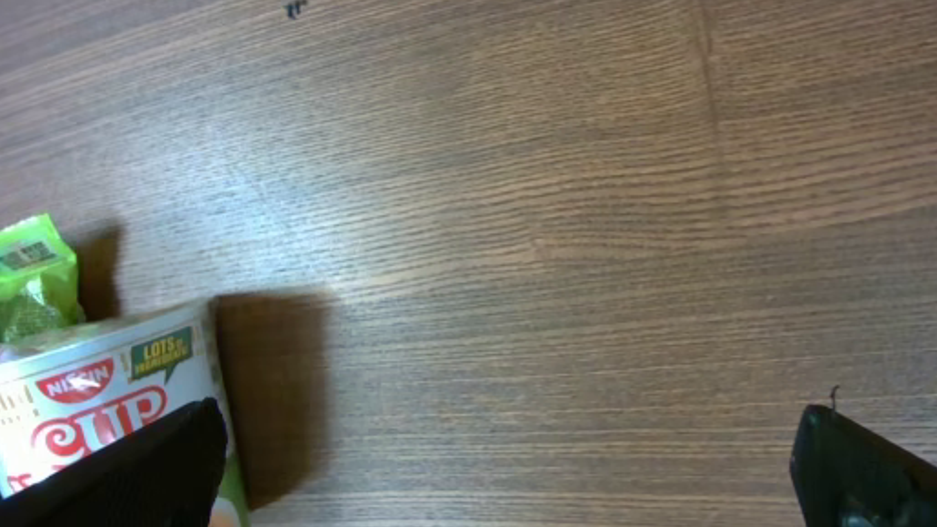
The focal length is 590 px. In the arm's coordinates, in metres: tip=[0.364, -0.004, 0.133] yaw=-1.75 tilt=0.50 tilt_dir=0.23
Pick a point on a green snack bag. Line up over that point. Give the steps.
Green snack bag: pixel (10, 274)
Where the gripper would land: (588, 313)
Offset right in the image ≈ -0.276 m
Offset up in the image ≈ 0.010 m
Image right, in the arm's axes = (cos(yaw), sin(yaw)) = (cos(-1.75), sin(-1.75)) = (-0.178, -0.984)
Image up, in the arm's axes = (-sin(yaw), cos(yaw)) = (0.984, -0.178)
Move = offset right × image right + offset up × image up = -0.276 × (-0.178, -0.984) + 0.010 × (0.984, -0.178) = (0.059, 0.270) m
Goal = tip + move = (0.364, -0.004) + (0.059, 0.270) = (0.423, 0.266) m
Distance to move = √(0.059² + 0.270²) = 0.276 m
Already lined up (within 0.02 m)? 0.276 ≥ 0.02, so no
